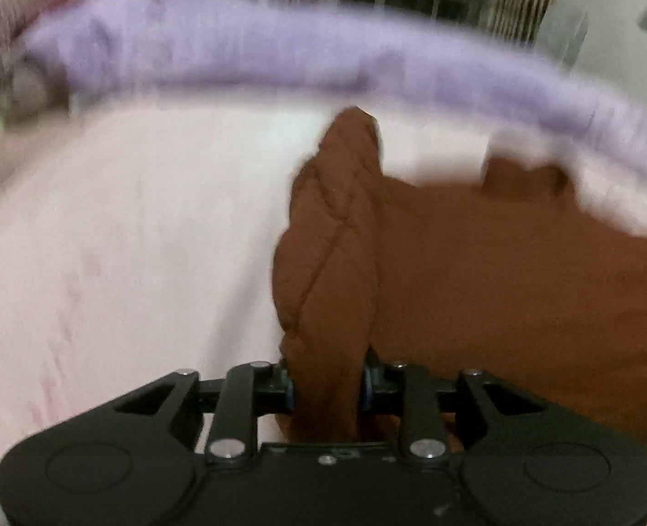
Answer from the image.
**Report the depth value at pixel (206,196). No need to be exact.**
About 13in.

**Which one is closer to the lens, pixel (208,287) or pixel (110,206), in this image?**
Pixel (208,287).

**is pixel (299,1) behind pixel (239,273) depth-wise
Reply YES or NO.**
YES.

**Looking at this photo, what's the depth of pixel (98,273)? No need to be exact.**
About 10in.

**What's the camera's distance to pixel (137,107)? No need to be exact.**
About 19in.

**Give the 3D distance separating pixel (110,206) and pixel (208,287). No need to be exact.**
About 7in.

